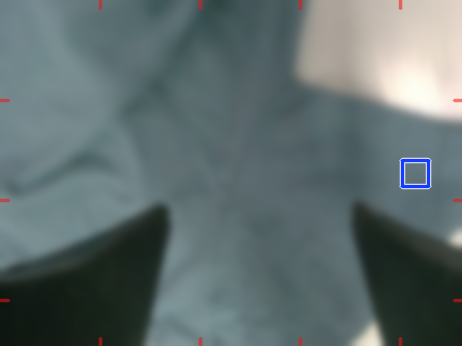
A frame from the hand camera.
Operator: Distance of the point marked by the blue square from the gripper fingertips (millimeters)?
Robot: Something like 108 millimeters.
